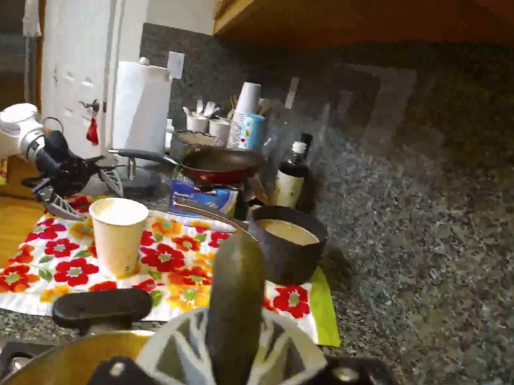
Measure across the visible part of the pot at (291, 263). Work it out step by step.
Actual size ≈ 27.5 cm
Edge pixels: (179, 197), (318, 261)
Size in the image = √((318 - 179)² + (261 - 197)²) = 153 px
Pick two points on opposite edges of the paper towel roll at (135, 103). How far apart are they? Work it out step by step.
Actual size ≈ 15.0 cm
Edge pixels: (115, 101), (168, 107)
Size in the image = √((168 - 115)² + (107 - 101)²) = 53 px
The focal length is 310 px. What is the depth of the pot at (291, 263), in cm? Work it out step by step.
Distance = focal length × actual size / size in the image = 310 × 27.5 / 153 = 55.7 cm
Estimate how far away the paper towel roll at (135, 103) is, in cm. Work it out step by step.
Distance = focal length × actual size / size in the image = 310 × 15.0 / 53 = 87.7 cm
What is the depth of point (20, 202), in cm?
227.0
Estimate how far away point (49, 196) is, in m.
0.502
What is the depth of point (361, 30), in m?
0.545
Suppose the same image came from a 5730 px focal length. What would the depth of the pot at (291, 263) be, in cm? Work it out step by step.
Distance = focal length × actual size / size in the image = 5730 × 27.5 / 153 = 1029.9 cm
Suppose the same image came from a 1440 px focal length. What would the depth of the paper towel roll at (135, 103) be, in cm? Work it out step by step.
Distance = focal length × actual size / size in the image = 1440 × 15.0 / 53 = 407.5 cm
